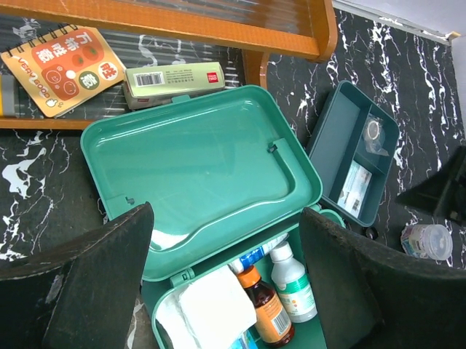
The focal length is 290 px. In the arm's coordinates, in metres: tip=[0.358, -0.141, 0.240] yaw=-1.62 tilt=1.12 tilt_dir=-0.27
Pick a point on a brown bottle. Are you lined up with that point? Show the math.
Brown bottle: pixel (274, 326)
Where the gripper would land if lowered vertically: (168, 221)
Gap right in the picture: about 0.142 m
Gap up in the picture: about -0.120 m
Picture right, in the arm's axes = (cos(yaw), sin(yaw)) = (cos(-1.62), sin(-1.62)) = (-0.049, -0.999)
Picture up, in the arm's axes = (-sin(yaw), cos(yaw)) = (0.999, -0.049)
Move = gap right * picture right + gap up * picture up = 0.142 * (-0.049, -0.999) + (-0.120) * (0.999, -0.049) = (-0.127, -0.136) m
Goal = tip + move = (0.358, -0.141) + (-0.127, -0.136) = (0.231, -0.277) m
Distance to move = sqrt((-0.127)^2 + (-0.136)^2) = 0.186 m
Lined up (within 0.02 m)? 0.186 >= 0.02, so no
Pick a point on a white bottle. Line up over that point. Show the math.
White bottle: pixel (288, 273)
Where the gripper would land if lowered vertically: (168, 221)
Gap right in the picture: about 0.166 m
Gap up in the picture: about -0.059 m
Picture right, in the arm's axes = (cos(yaw), sin(yaw)) = (cos(-1.62), sin(-1.62)) = (-0.049, -0.999)
Picture up, in the arm's axes = (-sin(yaw), cos(yaw)) = (0.999, -0.049)
Move = gap right * picture right + gap up * picture up = 0.166 * (-0.049, -0.999) + (-0.059) * (0.999, -0.049) = (-0.067, -0.163) m
Goal = tip + move = (0.358, -0.141) + (-0.067, -0.163) = (0.291, -0.304) m
Distance to move = sqrt((-0.067)^2 + (-0.163)^2) = 0.176 m
Lined up to begin with (within 0.02 m)? 0.176 >= 0.02, so no
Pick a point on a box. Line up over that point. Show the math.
Box: pixel (151, 86)
Where the gripper would land if lowered vertically: (168, 221)
Gap right in the picture: about -0.020 m
Gap up in the picture: about 0.148 m
Picture right, in the arm's axes = (cos(yaw), sin(yaw)) = (cos(-1.62), sin(-1.62)) = (-0.049, -0.999)
Picture up, in the arm's axes = (-sin(yaw), cos(yaw)) = (0.999, -0.049)
Move = gap right * picture right + gap up * picture up = -0.020 * (-0.049, -0.999) + 0.148 * (0.999, -0.049) = (0.149, 0.013) m
Goal = tip + move = (0.358, -0.141) + (0.149, 0.013) = (0.507, -0.128) m
Distance to move = sqrt(0.149^2 + 0.013^2) = 0.150 m
Lined up to begin with (within 0.02 m)? 0.150 >= 0.02, so no
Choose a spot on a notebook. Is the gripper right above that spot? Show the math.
Notebook: pixel (63, 67)
Where the gripper would land if lowered vertically: (168, 221)
Gap right in the picture: about -0.114 m
Gap up in the picture: about 0.174 m
Picture right, in the arm's axes = (cos(yaw), sin(yaw)) = (cos(-1.62), sin(-1.62)) = (-0.049, -0.999)
Picture up, in the arm's axes = (-sin(yaw), cos(yaw)) = (0.999, -0.049)
Move = gap right * picture right + gap up * picture up = -0.114 * (-0.049, -0.999) + 0.174 * (0.999, -0.049) = (0.179, 0.105) m
Goal = tip + move = (0.358, -0.141) + (0.179, 0.105) = (0.537, -0.036) m
Distance to move = sqrt(0.179^2 + 0.105^2) = 0.208 m
Lined up (within 0.02 m)? 0.208 >= 0.02, so no
